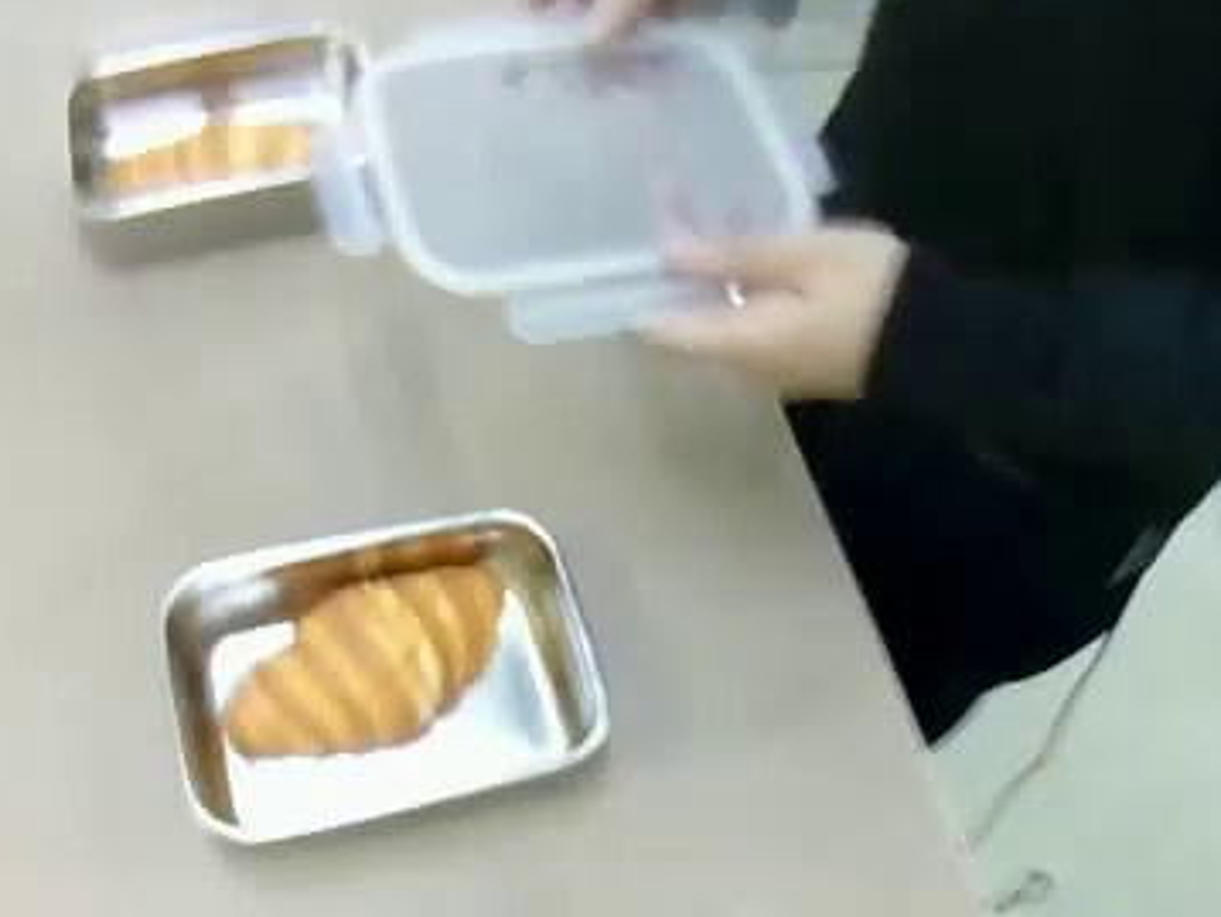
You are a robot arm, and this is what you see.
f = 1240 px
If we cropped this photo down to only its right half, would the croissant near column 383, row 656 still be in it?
No
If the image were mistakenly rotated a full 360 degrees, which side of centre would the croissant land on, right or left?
Left
